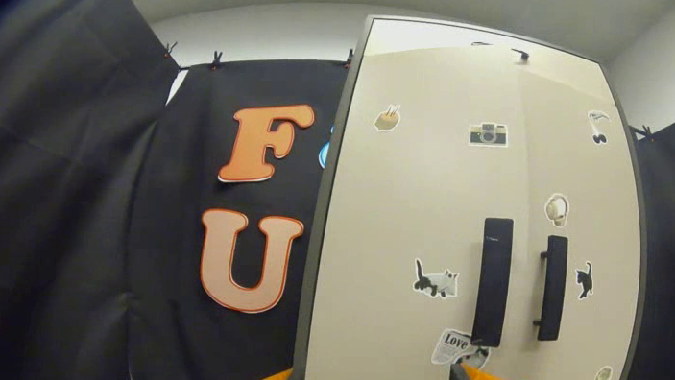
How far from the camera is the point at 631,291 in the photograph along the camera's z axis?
0.278 meters

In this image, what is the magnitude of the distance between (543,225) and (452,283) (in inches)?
6.23

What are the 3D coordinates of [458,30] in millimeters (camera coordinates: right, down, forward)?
(236, -398, 536)

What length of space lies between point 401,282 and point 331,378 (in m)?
0.167

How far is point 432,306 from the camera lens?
12.79 inches

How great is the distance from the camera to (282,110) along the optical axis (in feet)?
3.391

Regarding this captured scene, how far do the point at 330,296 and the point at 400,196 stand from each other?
0.558 feet

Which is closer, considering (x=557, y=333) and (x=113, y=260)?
(x=557, y=333)

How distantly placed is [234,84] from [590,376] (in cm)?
139.3

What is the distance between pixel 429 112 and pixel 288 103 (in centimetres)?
72.4

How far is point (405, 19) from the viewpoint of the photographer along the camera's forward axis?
0.570m

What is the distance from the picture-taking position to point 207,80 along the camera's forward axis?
1.130 metres

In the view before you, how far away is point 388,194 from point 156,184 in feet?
2.711

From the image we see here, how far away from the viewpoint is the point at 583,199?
0.344m

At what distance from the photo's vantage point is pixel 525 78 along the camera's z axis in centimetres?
44.7

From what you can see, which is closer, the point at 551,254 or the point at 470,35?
the point at 551,254

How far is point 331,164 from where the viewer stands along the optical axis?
429 mm

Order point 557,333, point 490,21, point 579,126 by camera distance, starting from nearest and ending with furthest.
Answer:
point 557,333 → point 579,126 → point 490,21

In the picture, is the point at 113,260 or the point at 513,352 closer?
the point at 513,352

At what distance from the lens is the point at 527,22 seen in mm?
1368

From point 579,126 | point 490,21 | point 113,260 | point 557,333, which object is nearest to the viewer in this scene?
point 557,333

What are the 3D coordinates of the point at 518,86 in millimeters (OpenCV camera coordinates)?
(300, -216, 437)

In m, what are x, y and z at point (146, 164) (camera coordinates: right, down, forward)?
(-0.636, -0.119, 0.881)
